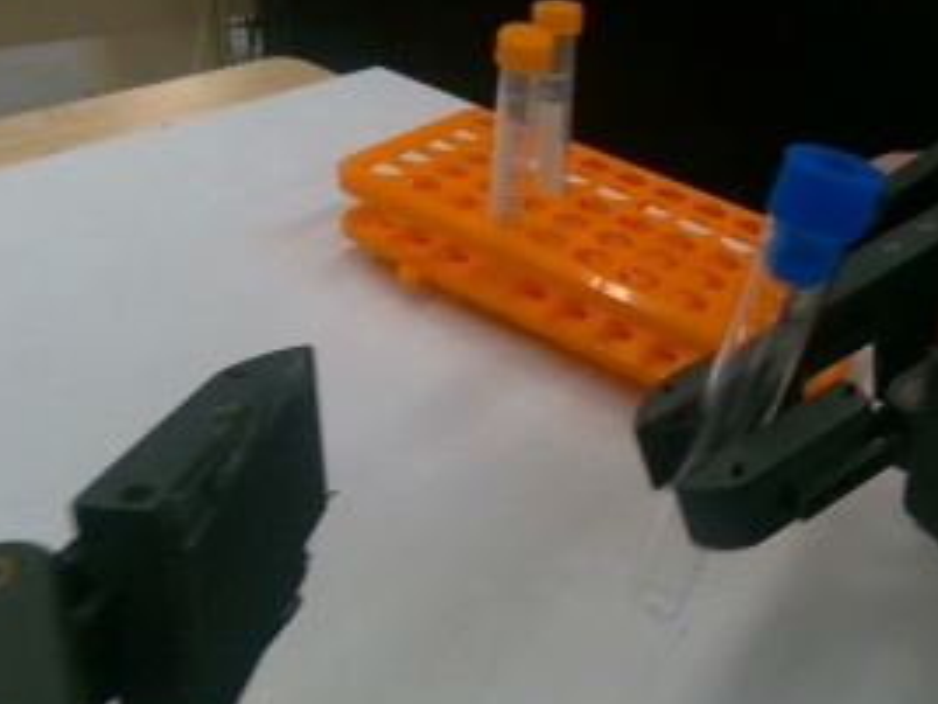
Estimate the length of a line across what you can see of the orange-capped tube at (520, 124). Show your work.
Actual span ≈ 7.9 cm
Opposite edges: (517, 219), (524, 27)
Span in the image = √((524 − 517)² + (219 − 27)²) = 192 px
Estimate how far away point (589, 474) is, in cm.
29.5
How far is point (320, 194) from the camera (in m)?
0.430
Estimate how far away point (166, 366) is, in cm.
30.2
